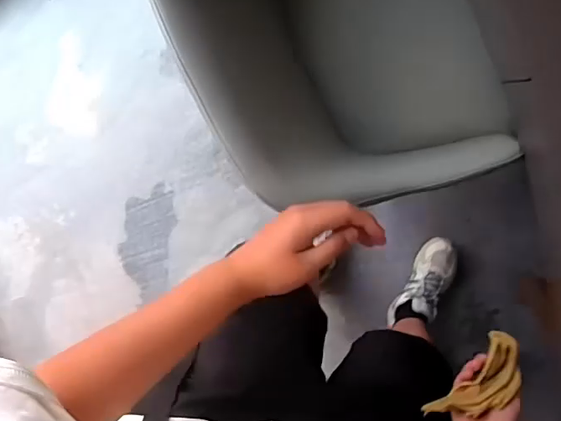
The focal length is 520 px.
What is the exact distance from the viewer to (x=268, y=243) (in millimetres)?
461

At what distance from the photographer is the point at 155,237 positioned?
59.41 inches

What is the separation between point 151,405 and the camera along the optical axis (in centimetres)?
52.8

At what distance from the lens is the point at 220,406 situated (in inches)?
22.37

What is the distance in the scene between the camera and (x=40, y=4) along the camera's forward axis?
1449 millimetres

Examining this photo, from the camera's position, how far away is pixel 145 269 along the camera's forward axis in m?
1.553

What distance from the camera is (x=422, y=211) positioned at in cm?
132.5

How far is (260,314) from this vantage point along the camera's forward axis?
2.261 ft

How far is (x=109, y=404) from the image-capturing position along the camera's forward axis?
41.0 centimetres
